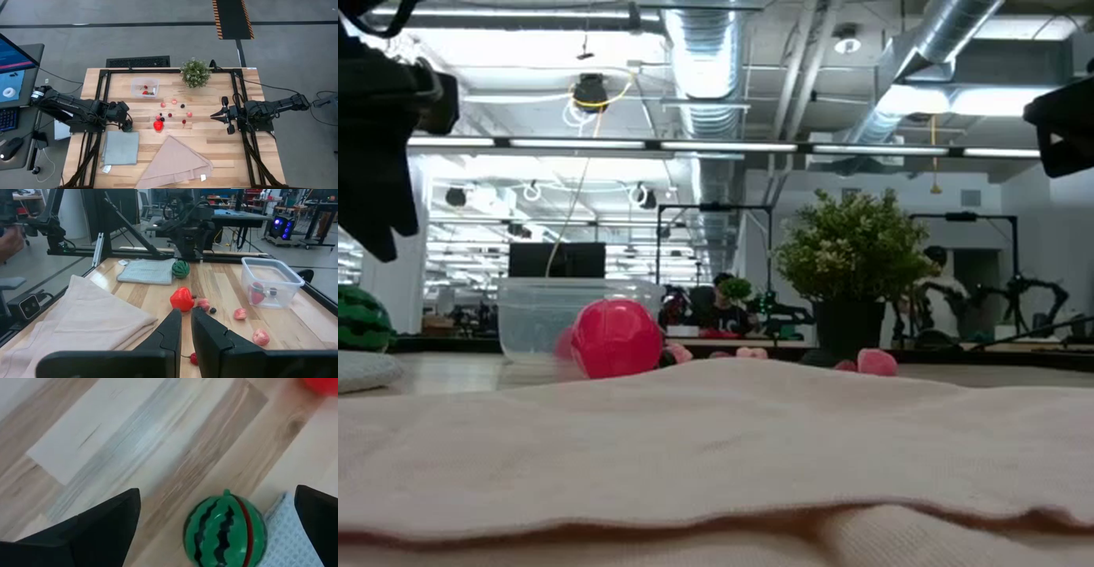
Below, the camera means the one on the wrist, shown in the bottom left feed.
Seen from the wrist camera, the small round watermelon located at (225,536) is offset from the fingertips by 1 cm right.
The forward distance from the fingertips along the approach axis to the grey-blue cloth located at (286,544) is 6 cm.
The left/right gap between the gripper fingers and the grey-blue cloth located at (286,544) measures 7 cm right.
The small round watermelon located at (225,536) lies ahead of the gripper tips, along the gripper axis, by 3 cm.
